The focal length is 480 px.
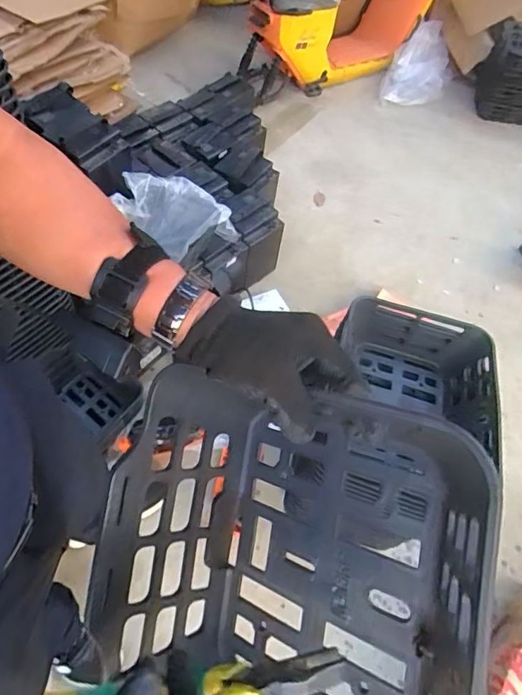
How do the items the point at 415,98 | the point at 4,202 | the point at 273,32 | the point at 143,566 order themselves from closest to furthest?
the point at 4,202 < the point at 143,566 < the point at 273,32 < the point at 415,98

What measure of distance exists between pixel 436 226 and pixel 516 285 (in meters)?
0.291

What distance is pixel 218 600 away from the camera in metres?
0.497

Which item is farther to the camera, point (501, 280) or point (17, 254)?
point (501, 280)

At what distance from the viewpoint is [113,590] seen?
428 mm

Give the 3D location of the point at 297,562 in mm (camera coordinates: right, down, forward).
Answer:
(28, 181, 463)

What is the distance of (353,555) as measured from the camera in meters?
0.437

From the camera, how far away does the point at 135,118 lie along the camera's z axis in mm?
1434

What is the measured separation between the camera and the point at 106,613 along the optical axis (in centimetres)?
42.9

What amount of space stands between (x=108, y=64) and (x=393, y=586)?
1590 millimetres

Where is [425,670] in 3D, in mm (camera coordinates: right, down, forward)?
(110, 217, 389)

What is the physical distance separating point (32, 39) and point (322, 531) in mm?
1510

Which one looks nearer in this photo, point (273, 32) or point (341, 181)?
point (273, 32)

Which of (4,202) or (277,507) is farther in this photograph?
(277,507)

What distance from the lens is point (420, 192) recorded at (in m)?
1.625

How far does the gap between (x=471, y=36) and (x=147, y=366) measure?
4.429 feet

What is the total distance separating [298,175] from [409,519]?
1513 millimetres

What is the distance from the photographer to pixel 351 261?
1.651 meters

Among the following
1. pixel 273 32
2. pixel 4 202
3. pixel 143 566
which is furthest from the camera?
pixel 273 32

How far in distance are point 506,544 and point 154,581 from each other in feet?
3.371

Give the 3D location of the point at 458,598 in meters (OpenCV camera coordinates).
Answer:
(0.134, 0.168, 0.383)

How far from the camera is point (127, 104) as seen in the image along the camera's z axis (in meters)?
1.623

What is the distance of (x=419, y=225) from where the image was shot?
5.257ft
